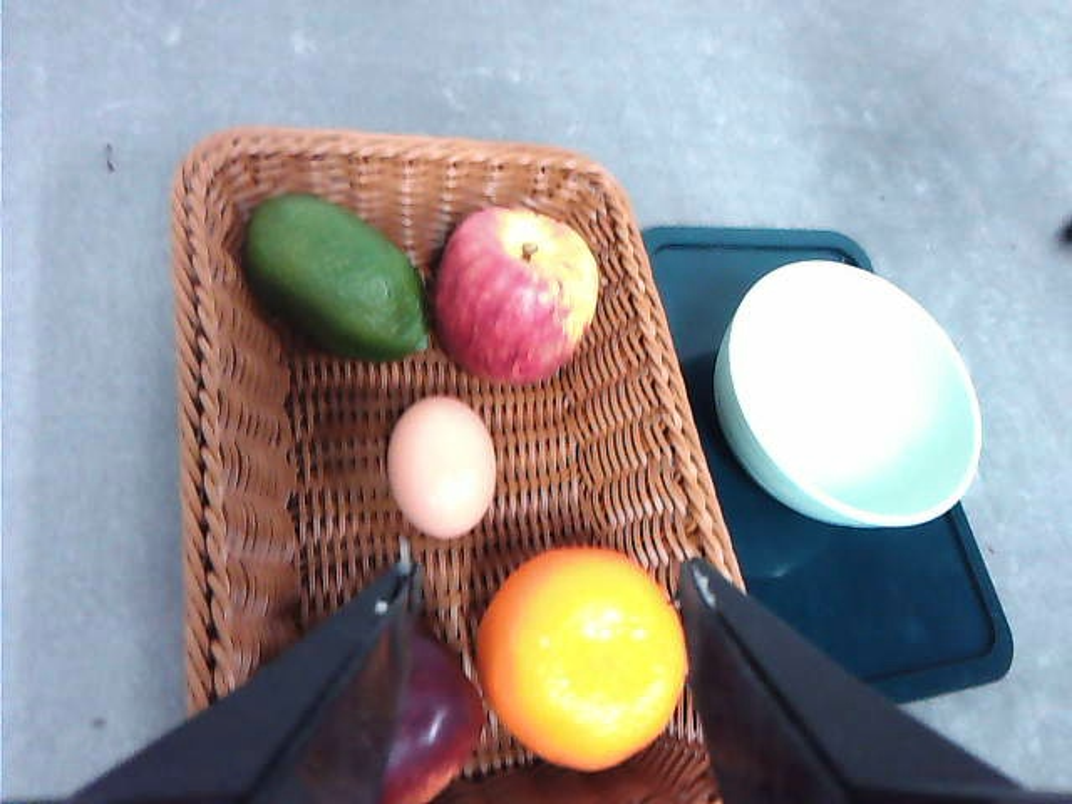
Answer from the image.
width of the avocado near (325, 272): 5.1 centimetres
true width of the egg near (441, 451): 4.2 centimetres
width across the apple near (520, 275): 6.8 centimetres
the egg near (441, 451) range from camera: 29.9 centimetres
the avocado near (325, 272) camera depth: 30.0 centimetres
